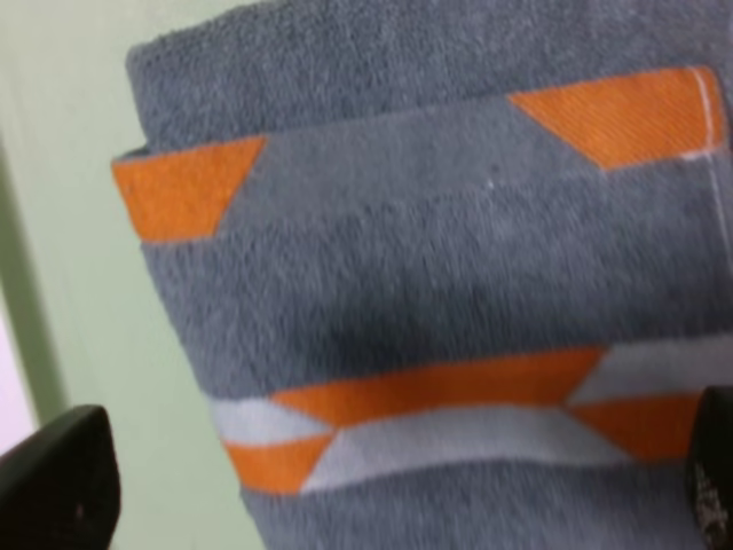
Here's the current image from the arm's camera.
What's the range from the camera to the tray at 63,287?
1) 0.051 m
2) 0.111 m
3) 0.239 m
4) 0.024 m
3) 0.239 m
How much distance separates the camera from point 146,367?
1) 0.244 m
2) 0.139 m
1) 0.244 m
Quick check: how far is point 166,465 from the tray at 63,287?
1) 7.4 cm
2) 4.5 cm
1) 7.4 cm
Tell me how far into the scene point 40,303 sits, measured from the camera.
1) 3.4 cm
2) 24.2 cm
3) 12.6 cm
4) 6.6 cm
2) 24.2 cm
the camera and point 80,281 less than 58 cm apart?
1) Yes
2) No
1) Yes
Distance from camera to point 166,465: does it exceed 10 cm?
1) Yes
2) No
1) Yes
